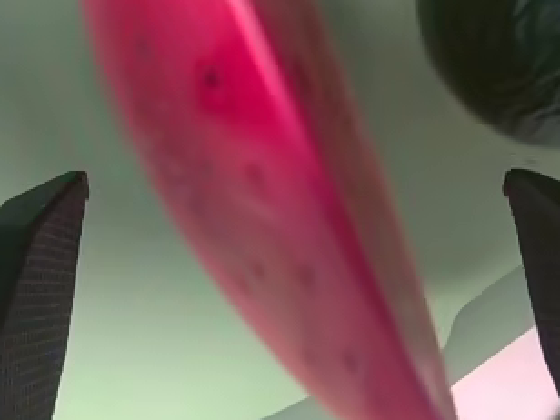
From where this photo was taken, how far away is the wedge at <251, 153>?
The distance between the lens and the wedge at <251, 153> is 10.5 cm.

